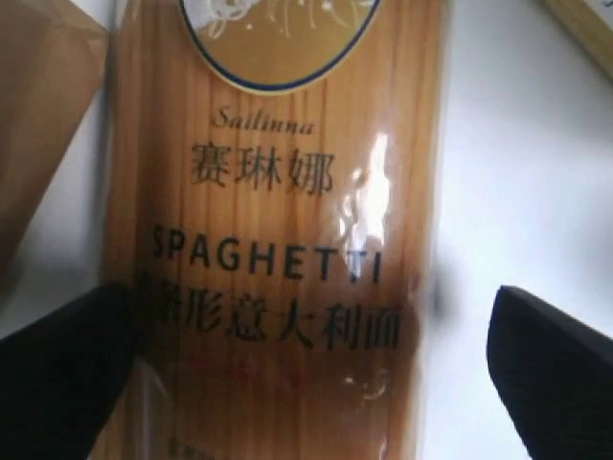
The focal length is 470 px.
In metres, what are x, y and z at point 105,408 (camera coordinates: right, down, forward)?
(-0.045, 0.044, 0.107)

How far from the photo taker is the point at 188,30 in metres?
0.10

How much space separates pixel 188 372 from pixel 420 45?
9.3cm

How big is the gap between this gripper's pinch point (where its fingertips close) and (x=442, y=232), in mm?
51

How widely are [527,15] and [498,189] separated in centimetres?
5.0

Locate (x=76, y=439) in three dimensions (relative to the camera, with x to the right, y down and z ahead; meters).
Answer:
(-0.046, 0.045, 0.095)

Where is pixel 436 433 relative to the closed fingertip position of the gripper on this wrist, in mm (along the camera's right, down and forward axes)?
(38, 33, 23)

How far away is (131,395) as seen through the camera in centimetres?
11.4

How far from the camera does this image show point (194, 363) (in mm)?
109

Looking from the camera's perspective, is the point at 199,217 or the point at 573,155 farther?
the point at 573,155

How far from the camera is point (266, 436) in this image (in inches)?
4.33

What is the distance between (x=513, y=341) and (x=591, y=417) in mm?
27

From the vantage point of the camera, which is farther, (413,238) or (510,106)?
(510,106)

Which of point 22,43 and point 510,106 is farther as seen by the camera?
point 510,106

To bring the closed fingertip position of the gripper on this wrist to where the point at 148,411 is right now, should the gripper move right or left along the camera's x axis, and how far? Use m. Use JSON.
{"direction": "left", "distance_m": 0.038}

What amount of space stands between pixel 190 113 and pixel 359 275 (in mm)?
53

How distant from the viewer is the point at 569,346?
0.09m

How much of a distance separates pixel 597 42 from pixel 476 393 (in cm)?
10.5

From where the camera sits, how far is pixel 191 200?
107 millimetres

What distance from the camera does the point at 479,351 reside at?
0.464 ft

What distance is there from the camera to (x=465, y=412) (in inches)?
5.63

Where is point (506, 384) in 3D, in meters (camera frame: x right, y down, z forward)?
(0.047, 0.041, 0.111)

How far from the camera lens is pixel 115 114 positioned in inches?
4.68

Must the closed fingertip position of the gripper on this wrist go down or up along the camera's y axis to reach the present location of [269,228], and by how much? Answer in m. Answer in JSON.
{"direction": "up", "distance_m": 0.030}

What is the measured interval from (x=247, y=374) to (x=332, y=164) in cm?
5.2
